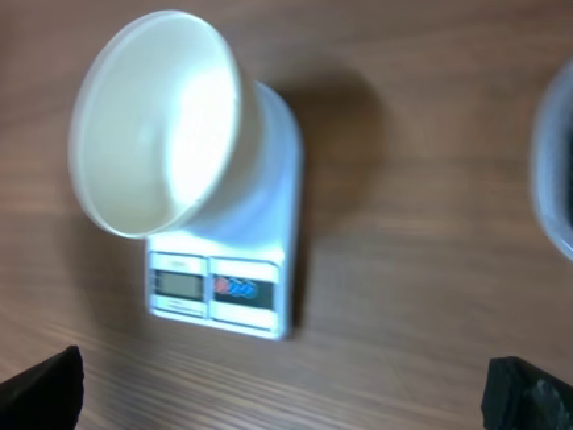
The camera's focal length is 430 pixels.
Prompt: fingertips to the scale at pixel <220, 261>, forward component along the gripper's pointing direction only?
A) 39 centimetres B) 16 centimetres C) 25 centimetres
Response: C

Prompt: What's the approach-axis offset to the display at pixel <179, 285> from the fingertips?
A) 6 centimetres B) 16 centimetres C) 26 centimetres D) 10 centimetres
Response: C

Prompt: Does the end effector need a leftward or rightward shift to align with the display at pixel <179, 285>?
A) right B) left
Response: B

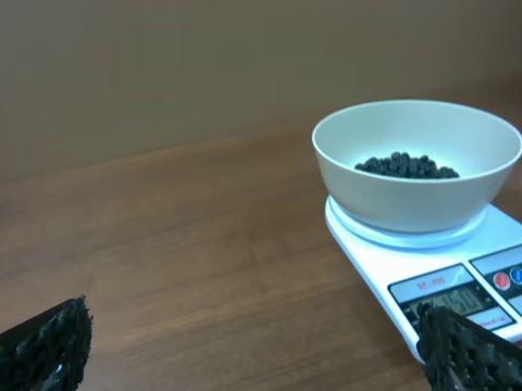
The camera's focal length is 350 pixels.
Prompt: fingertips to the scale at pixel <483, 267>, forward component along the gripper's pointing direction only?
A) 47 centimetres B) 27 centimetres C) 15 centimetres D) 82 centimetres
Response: C

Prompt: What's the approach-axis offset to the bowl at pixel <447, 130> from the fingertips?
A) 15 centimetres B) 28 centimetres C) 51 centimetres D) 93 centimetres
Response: B

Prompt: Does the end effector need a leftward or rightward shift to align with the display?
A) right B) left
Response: A

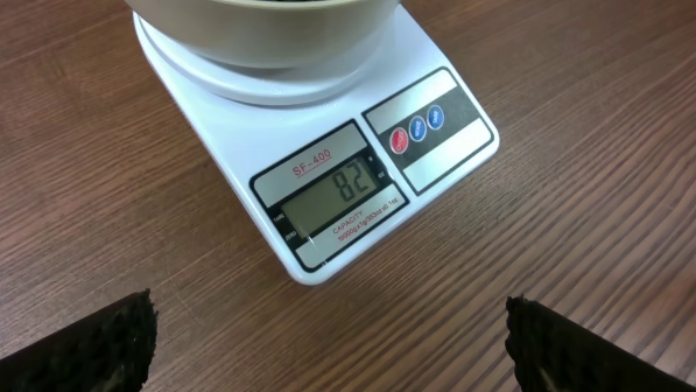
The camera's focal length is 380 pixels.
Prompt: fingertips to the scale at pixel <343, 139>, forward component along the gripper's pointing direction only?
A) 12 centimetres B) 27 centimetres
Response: A

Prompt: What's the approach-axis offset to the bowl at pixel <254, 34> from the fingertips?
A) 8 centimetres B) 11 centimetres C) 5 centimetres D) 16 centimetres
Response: A

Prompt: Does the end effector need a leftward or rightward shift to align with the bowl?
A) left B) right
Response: A

